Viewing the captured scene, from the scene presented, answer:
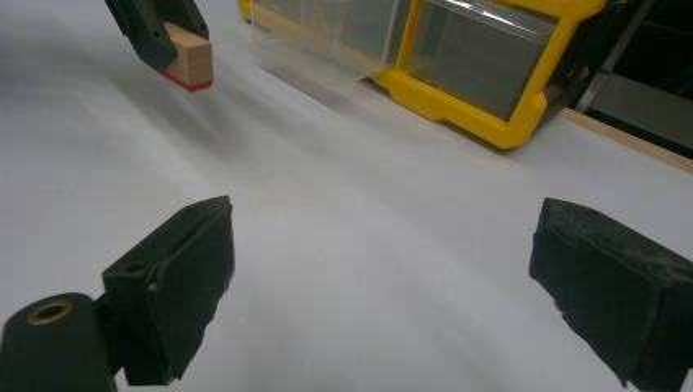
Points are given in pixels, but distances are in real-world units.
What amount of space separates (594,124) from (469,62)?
0.187 meters

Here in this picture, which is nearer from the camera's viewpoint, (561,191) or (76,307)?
(76,307)

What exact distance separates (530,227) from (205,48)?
0.222 metres

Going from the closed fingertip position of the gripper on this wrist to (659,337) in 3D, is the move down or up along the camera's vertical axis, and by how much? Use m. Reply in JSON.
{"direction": "down", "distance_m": 0.017}

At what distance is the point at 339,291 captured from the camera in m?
0.175

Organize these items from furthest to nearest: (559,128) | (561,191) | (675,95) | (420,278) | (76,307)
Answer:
(675,95) → (559,128) → (561,191) → (420,278) → (76,307)

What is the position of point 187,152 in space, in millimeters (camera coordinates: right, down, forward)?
(-108, -29, 241)

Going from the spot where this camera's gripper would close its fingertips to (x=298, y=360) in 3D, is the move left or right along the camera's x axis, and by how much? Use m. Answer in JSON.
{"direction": "left", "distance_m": 0.029}

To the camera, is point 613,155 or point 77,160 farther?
point 613,155

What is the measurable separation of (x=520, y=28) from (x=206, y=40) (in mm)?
212

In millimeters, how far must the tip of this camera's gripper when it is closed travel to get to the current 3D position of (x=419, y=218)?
119

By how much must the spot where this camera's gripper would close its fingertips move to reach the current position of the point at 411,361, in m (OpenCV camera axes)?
(0.019, 0.065, 0.041)

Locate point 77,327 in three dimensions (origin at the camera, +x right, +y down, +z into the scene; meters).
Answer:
(-0.042, 0.021, 0.056)

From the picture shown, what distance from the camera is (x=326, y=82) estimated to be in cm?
31.0

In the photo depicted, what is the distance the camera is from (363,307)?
0.170 m

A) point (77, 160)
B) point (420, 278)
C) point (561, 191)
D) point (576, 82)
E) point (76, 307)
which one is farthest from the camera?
point (576, 82)

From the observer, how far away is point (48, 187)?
0.199 m

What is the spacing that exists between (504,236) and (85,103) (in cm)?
31.6

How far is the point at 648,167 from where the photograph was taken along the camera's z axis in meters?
0.320

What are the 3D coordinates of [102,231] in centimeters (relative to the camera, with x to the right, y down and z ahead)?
(-12.6, 1.8, 18.2)

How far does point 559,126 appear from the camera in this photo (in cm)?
36.0

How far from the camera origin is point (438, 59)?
31.4 cm

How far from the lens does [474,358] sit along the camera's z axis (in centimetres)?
15.9

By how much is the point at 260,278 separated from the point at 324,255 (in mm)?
36

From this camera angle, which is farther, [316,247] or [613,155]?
[613,155]

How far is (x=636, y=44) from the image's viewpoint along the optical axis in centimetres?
160.9

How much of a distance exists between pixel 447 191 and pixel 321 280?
0.389ft
